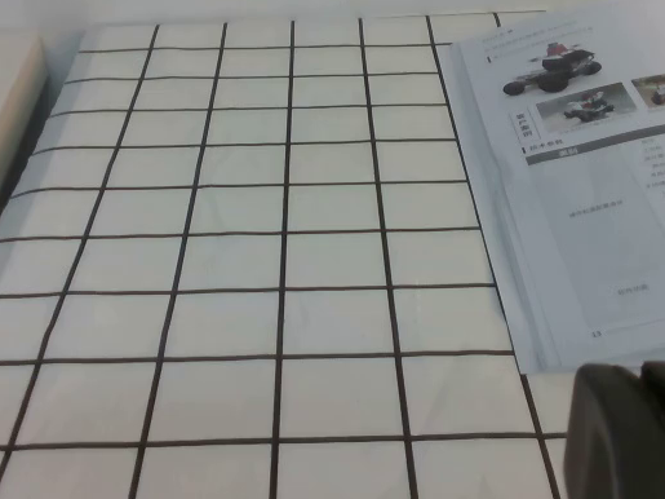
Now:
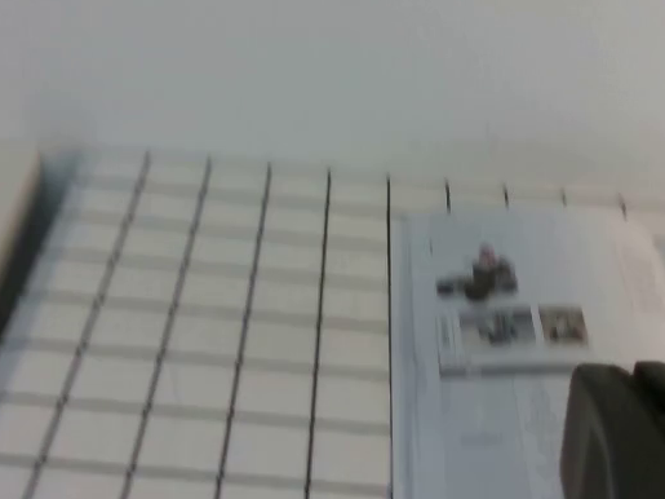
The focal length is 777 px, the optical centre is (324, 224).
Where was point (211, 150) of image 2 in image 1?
out of view
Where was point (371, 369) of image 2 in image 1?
[443, 173]
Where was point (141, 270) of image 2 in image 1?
[162, 122]
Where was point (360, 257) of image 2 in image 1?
[410, 84]
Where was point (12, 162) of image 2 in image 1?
[9, 52]
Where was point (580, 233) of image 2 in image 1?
[660, 23]
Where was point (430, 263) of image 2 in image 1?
[492, 71]
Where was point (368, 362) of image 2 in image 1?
[438, 168]
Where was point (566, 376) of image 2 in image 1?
out of view
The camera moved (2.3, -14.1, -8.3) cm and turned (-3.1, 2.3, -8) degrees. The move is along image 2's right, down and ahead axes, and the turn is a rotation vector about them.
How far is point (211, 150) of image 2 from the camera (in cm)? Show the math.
Match in image 1: out of view, so can't triangulate
Estimated depth ≈ 62.5 cm
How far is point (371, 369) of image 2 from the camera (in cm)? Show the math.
Match in image 1: (443, 173)
Lens distortion: small
Without the rotation = (443, 173) rotated by (3.1, -2.3, 8) degrees = (421, 146)
Parallax in y = 146 - 369 = -223 px
Pixels from centre = 146 - 224 = -78 px
Depth = (focal length * move down - pixels from centre * move ahead) / parallax = (777 * (-14.1) - (-78) * (-8.3)) / (-223) = (-10955.7 - 647.4) / (-223) = -11603.1 / (-223) = 52.0 cm
